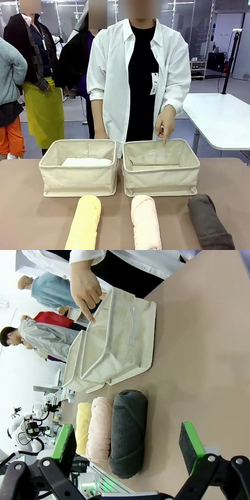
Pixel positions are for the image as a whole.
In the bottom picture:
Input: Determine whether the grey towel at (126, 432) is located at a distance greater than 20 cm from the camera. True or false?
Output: true
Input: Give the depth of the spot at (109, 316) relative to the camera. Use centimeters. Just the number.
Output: 44.5
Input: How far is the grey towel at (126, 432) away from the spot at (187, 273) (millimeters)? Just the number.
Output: 425
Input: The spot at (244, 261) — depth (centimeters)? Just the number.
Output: 27.5
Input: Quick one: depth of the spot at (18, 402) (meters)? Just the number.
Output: 4.054
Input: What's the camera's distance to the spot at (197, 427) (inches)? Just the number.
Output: 12.1
